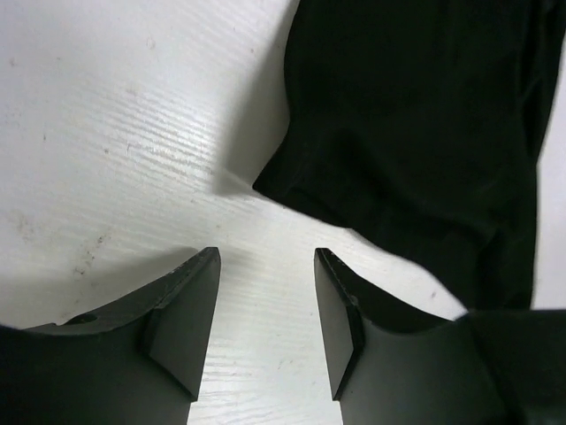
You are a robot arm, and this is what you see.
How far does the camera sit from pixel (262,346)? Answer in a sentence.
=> Seen from the camera, pixel (262,346) lies at a depth of 181mm.
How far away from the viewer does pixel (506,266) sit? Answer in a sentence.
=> The picture puts pixel (506,266) at a depth of 324mm.
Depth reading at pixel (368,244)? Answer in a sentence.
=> From where the picture was taken, pixel (368,244) is about 227mm away.
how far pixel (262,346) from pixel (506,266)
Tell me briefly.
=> Straight-line distance, pixel (262,346) to pixel (506,266): 268mm.
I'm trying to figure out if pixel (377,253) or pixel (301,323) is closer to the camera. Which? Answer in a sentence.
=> From the camera's viewpoint, the closer of pixel (377,253) and pixel (301,323) is pixel (301,323).
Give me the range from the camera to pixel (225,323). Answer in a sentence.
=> From where the picture was taken, pixel (225,323) is about 166mm away.
